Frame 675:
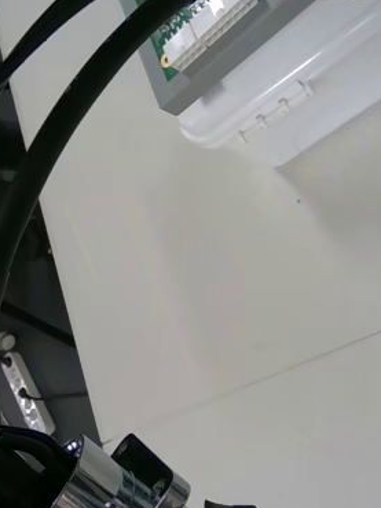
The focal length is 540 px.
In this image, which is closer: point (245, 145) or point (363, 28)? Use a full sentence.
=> Weighing point (245, 145) against point (363, 28) for camera distance, the nearer is point (363, 28).
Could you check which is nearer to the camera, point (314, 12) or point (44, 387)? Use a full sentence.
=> Between point (44, 387) and point (314, 12), the nearer to the camera turns out to be point (314, 12).
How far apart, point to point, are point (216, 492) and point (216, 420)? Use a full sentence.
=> The distance from point (216, 492) to point (216, 420) is 54 millimetres.
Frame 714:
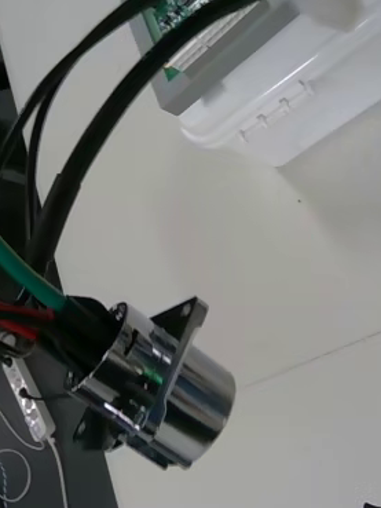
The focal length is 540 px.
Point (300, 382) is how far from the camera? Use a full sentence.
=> From the look of it, point (300, 382) is 385 millimetres from the camera.
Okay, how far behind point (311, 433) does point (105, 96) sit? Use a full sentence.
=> The camera's distance to point (105, 96) is greater than its distance to point (311, 433) by 165 millimetres.
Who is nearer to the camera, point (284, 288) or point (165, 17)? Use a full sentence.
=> From the camera's viewpoint, the closer of point (284, 288) and point (165, 17) is point (165, 17).
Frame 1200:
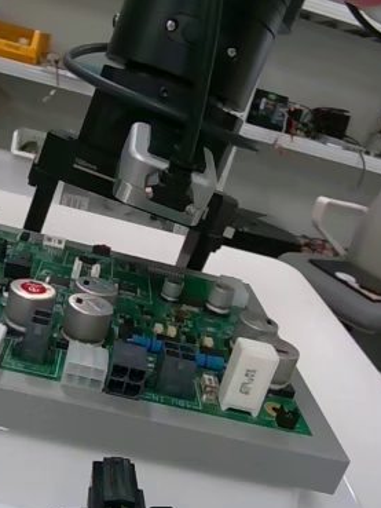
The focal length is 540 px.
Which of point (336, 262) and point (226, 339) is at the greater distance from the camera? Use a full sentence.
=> For point (336, 262) versus point (226, 339), the deeper object is point (336, 262).
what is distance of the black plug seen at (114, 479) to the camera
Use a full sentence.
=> The depth at the black plug seen at (114, 479) is 115 millimetres.
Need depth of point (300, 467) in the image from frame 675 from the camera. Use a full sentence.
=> The image puts point (300, 467) in the image from frame 675 at a depth of 376 millimetres.
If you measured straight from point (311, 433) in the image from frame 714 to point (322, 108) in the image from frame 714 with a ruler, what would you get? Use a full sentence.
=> In the real scene, point (311, 433) in the image from frame 714 and point (322, 108) in the image from frame 714 are separated by 217 millimetres, point to point.
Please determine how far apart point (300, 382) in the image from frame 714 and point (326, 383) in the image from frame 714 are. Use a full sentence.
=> Measured point to point, point (300, 382) in the image from frame 714 and point (326, 383) in the image from frame 714 are 19 millimetres apart.
